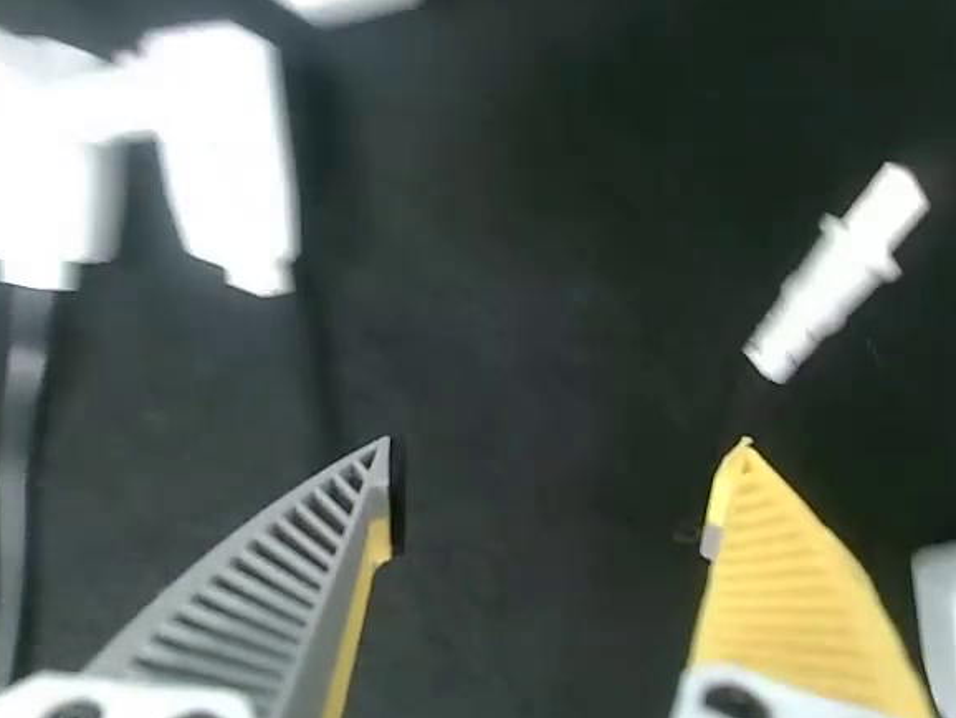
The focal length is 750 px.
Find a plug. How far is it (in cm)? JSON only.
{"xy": [836, 273], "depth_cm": 17.4}
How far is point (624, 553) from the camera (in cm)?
19.7
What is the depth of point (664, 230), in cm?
18.0
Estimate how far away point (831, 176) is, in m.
0.176
